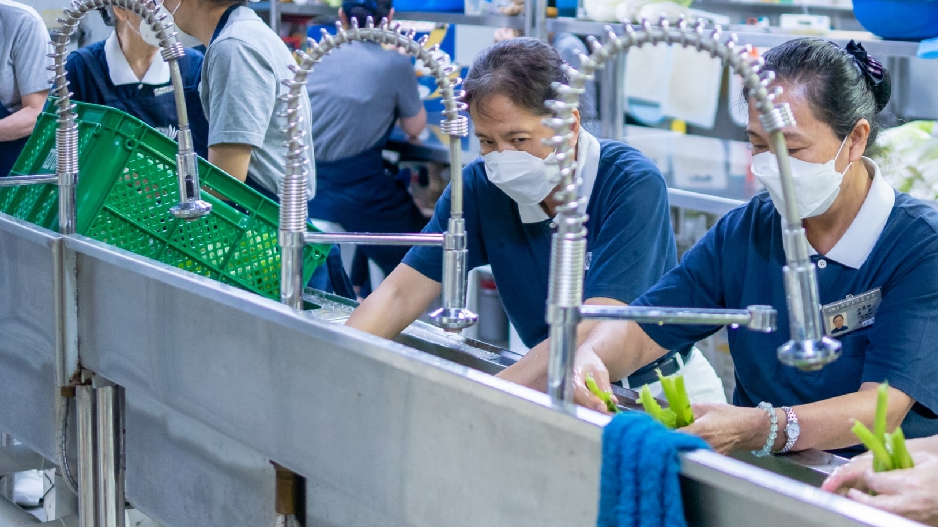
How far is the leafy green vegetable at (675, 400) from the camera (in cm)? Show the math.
Opposite edges: (661, 375), (676, 429)
True span ~ 6.7 cm
Span in the image = sqrt((676 - 661)**2 + (429 - 375)**2) = 56 px
Focal length ~ 1280 px
Distance = focal length * true span / span in the image = 1280 * 6.7 / 56 = 153.1 cm
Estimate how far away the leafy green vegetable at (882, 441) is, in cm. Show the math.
Opposite edges: (882, 382), (910, 468)
True span ~ 9.0 cm
Span in the image = sqrt((910 - 882)**2 + (468 - 382)**2) = 90 px
Distance = focal length * true span / span in the image = 1280 * 9.0 / 90 = 128.0 cm
